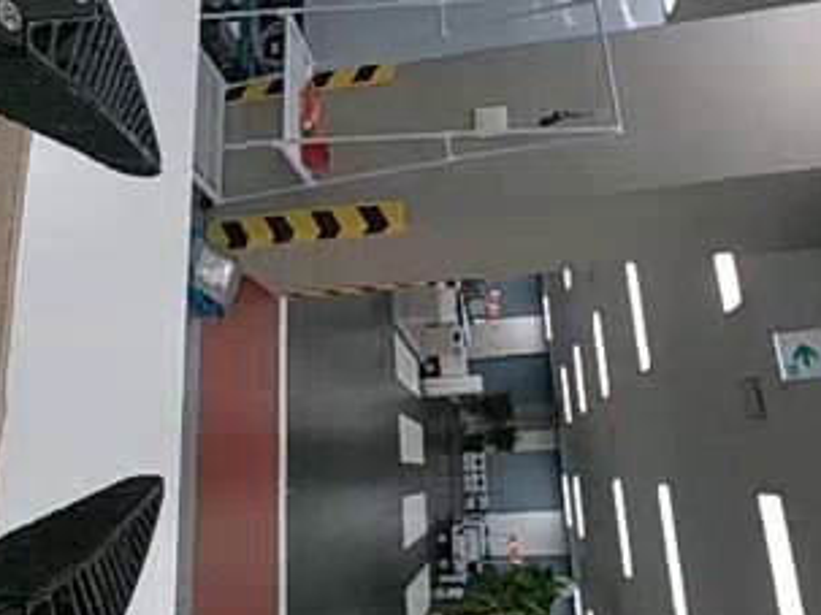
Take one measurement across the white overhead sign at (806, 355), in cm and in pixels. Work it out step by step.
True span ≈ 22.5 cm
Edges: (803, 332), (810, 380)
Span in pixels = √((810 − 803)² + (380 − 332)²) = 49 px
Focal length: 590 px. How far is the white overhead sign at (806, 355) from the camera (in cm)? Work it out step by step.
Depth = focal length × true span / span in pixels = 590 × 22.5 / 49 = 270.9 cm
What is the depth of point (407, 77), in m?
2.359
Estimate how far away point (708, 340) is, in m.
4.384
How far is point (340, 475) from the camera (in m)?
4.186
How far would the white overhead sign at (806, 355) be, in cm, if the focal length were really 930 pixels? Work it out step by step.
Depth = focal length × true span / span in pixels = 930 × 22.5 / 49 = 427.0 cm
